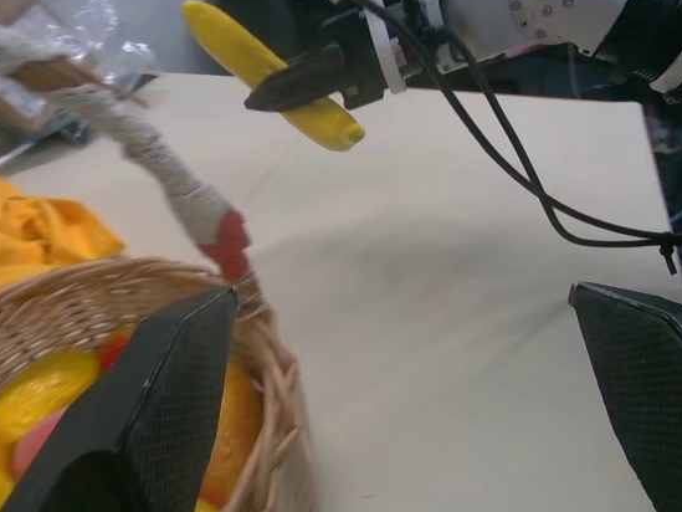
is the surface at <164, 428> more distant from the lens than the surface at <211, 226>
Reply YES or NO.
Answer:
NO
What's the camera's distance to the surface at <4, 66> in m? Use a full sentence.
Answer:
The distance from the camera to the surface at <4, 66> is 0.154 m.
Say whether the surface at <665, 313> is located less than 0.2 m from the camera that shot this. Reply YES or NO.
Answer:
YES
